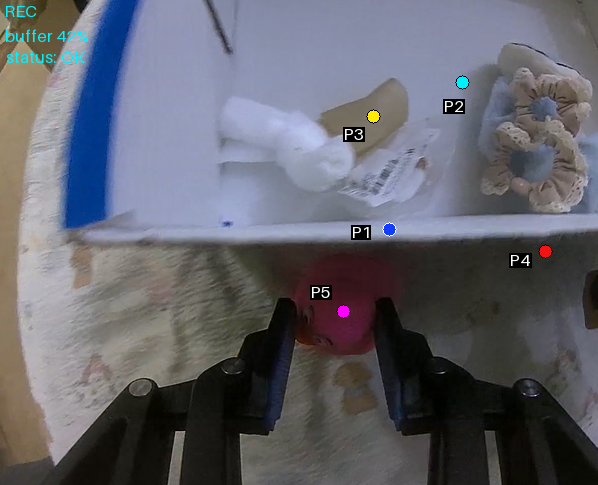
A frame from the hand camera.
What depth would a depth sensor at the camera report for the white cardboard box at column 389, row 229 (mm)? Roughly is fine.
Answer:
50mm
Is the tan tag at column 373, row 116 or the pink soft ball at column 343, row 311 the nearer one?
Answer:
the pink soft ball
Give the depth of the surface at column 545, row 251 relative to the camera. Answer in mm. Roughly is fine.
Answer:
150mm
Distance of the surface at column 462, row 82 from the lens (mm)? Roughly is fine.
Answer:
159mm
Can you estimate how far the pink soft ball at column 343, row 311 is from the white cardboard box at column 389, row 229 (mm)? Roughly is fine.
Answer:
67mm
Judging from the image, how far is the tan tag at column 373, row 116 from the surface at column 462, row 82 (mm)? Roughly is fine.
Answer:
76mm
